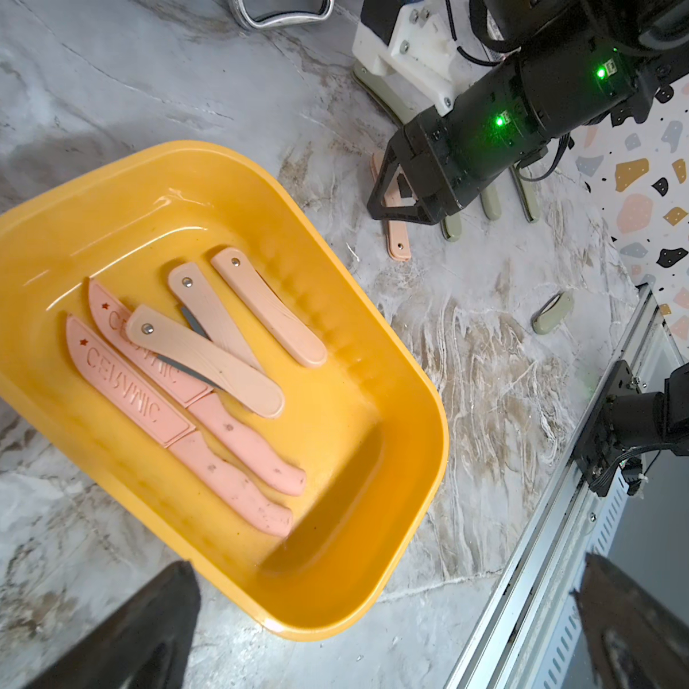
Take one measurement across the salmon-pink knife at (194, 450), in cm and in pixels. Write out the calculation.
Physical span ≈ 16.3 cm
Edges: (66, 334), (286, 534)
Span in pixels = √((286 − 66)² + (534 − 334)²) = 297 px
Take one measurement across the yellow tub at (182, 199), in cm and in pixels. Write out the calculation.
Physical span ≈ 16.1 cm
Edges: (109, 492), (328, 248)
Span in pixels = √((328 − 109)² + (492 − 248)²) = 328 px
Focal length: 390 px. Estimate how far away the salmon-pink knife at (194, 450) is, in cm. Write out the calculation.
Depth = focal length × physical span / span in pixels = 390 × 16.3 / 297 = 21.4 cm
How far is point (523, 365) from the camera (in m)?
0.44
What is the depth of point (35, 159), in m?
0.22
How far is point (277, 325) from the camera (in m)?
0.27
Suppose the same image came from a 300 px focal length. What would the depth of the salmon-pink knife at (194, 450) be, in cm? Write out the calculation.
Depth = focal length × physical span / span in pixels = 300 × 16.3 / 297 = 16.5 cm
